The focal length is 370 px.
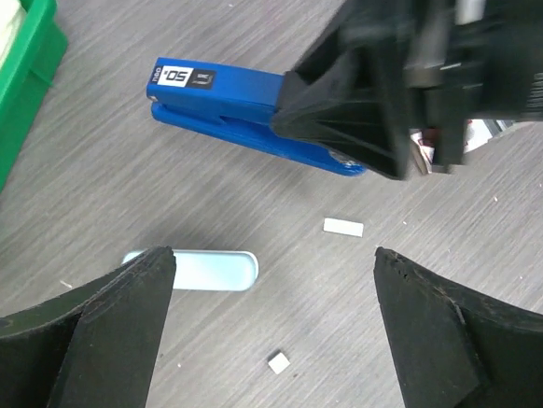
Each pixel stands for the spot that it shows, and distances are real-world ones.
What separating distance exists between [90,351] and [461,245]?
337 mm

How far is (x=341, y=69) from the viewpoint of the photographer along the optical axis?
138mm

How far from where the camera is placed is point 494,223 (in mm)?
342

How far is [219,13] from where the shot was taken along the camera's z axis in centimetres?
35.0

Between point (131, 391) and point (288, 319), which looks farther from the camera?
point (288, 319)

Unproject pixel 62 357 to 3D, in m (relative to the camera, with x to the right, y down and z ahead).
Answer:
(-0.042, 0.030, 0.073)

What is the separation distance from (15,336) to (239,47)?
13.10 inches

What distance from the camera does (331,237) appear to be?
33.2cm

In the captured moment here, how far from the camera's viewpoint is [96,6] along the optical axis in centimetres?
34.4

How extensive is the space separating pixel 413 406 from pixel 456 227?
27.2cm

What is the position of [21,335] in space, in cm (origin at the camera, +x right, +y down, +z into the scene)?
(-4.3, 2.3, 6.3)

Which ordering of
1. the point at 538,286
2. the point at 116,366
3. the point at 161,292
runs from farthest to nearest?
the point at 538,286 > the point at 161,292 > the point at 116,366

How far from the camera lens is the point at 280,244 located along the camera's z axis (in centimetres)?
32.9

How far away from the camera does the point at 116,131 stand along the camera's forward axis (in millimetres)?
332

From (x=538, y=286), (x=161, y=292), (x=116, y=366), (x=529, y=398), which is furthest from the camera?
(x=538, y=286)

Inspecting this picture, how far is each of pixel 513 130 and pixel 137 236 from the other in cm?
37.0

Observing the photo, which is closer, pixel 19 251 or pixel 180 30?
pixel 19 251

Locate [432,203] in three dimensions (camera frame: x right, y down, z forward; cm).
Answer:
(15.2, -0.1, 34.1)

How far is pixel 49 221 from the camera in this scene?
320 mm

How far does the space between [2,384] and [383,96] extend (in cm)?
11.9

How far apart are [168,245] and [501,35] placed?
28.1cm

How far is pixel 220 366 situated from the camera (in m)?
0.32

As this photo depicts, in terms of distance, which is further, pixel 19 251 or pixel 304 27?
pixel 304 27
